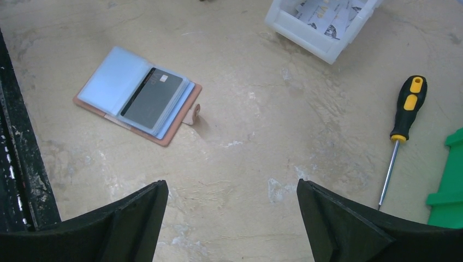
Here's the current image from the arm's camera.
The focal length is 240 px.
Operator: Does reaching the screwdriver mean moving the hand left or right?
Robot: Right, judging by the image.
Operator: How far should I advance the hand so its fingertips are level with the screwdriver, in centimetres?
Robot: 17.9 centimetres in the pointing direction.
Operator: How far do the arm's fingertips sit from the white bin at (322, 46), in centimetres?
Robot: About 27.4 centimetres.
